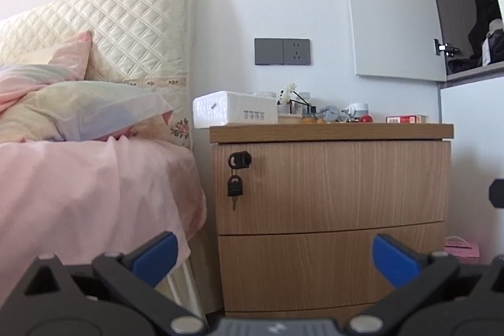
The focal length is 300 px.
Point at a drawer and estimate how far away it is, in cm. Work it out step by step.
Location: (312, 186)
Opposite edges: (330, 141), (333, 231)
Apparent size = √((333 - 330)² + (231 - 141)²) = 90 px
Real size ≈ 14.2 cm
Distance from the camera = focal length · real size / apparent size = 300 · 14.2 / 90 = 47.3 cm
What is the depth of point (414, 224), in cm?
47.9
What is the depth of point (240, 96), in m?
0.51
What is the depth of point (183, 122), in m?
0.77
